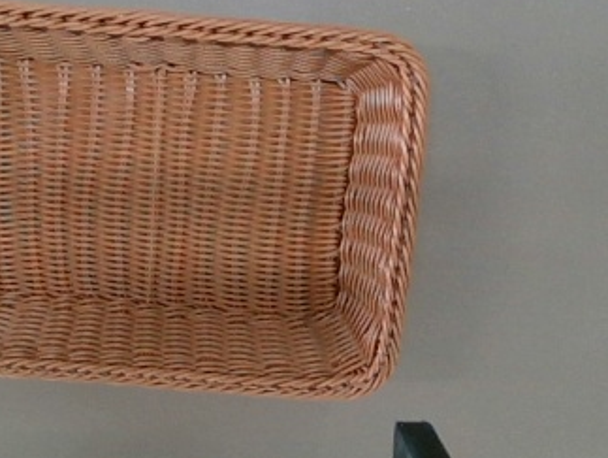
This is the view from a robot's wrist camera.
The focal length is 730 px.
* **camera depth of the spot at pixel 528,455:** 0.599 metres
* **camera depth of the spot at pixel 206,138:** 0.499 metres
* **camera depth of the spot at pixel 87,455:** 0.562 metres
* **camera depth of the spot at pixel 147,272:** 0.523 metres
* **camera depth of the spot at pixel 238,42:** 0.433 metres
